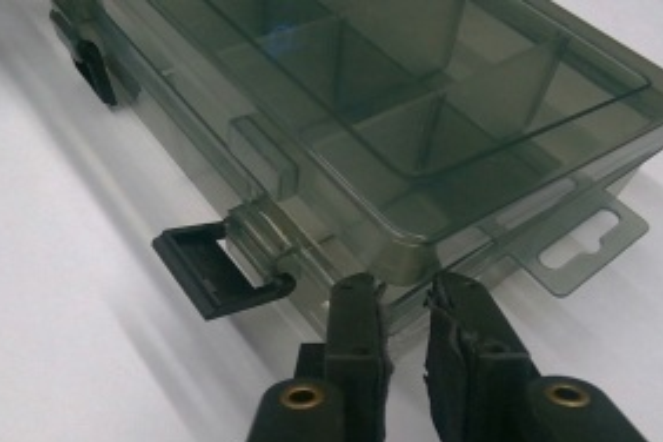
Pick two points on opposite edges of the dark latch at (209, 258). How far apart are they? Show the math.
True size ≈ 2.8 cm
Opposite edges: (179, 228), (257, 306)
Apparent size = sqrt((257 - 179)^2 + (306 - 228)^2) = 110 px
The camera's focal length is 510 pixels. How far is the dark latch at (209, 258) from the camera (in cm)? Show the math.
Depth = focal length * true size / apparent size = 510 * 2.8 / 110 = 13.0 cm
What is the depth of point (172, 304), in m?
0.151
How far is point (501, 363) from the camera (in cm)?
7.4
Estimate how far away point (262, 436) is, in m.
0.061
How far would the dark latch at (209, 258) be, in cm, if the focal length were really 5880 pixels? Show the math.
Depth = focal length * true size / apparent size = 5880 * 2.8 / 110 = 149.7 cm
